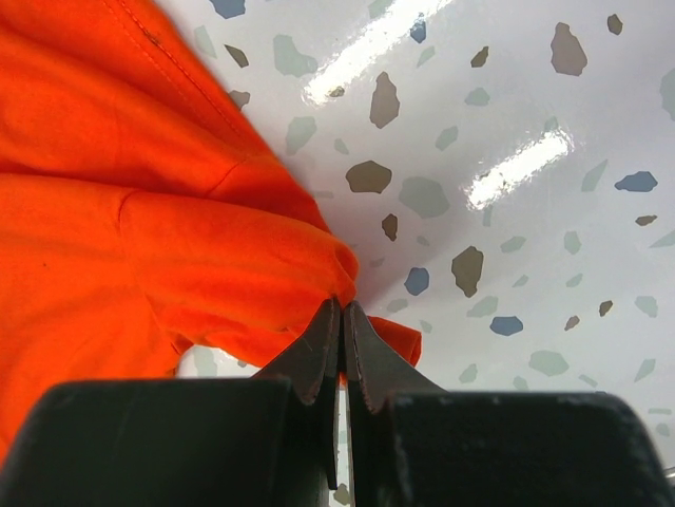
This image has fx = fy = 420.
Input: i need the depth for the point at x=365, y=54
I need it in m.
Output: 0.175 meters
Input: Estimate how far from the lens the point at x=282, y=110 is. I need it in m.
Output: 0.190 meters
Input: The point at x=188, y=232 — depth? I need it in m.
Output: 0.196 meters
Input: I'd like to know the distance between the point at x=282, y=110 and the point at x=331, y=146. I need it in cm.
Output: 2.8 centimeters
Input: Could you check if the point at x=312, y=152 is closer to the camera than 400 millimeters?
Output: Yes
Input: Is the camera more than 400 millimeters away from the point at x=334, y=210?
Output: No
